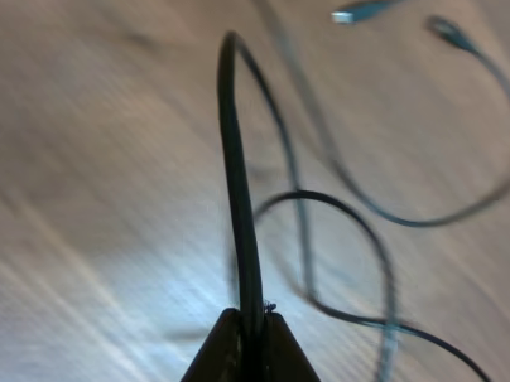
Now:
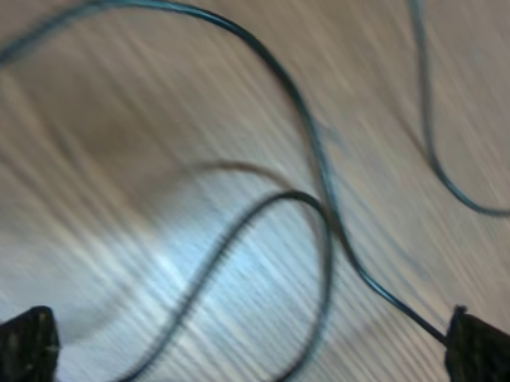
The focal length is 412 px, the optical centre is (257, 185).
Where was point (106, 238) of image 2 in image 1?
[48, 275]
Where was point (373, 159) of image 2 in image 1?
[290, 185]
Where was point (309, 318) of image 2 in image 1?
hidden
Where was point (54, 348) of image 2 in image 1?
on the gripper
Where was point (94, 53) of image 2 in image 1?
[28, 119]
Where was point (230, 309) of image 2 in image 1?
[168, 331]
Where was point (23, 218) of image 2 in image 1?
out of view
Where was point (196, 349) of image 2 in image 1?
[139, 371]
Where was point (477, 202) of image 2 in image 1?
[399, 215]
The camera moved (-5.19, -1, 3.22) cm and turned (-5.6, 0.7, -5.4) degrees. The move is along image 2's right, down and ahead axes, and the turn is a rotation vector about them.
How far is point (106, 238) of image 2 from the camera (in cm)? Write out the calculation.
Match in image 1: (48, 275)
Lens distortion: small
Corrected for the turn = (48, 275) rotated by (5.6, -0.7, 5.4) degrees = (39, 214)
Parallax in x = 39 - 106 = -67 px
Pixels from centre = 39 - 257 = -218 px
Depth = (focal length · move right - pixels from centre · move ahead) / parallax = (412 · (-5.19) - (-218) · 3.22) / (-67) = (-2138.28 - (-701.96)) / (-67) = -1436.32 / (-67) = 21.4 cm
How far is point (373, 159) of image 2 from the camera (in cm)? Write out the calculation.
Match in image 1: (290, 185)
Lens distortion: small
Corrected for the turn = (290, 185) rotated by (5.6, -0.7, 5.4) degrees = (287, 148)
Parallax in x = 287 - 373 = -86 px
Pixels from centre = 287 - 257 = 30 px
Depth = (focal length · move right - pixels from centre · move ahead) / parallax = (412 · (-5.19) - 30 · 3.22) / (-86) = (-2138.28 - 96.6) / (-86) = -2234.88 / (-86) = 26.0 cm
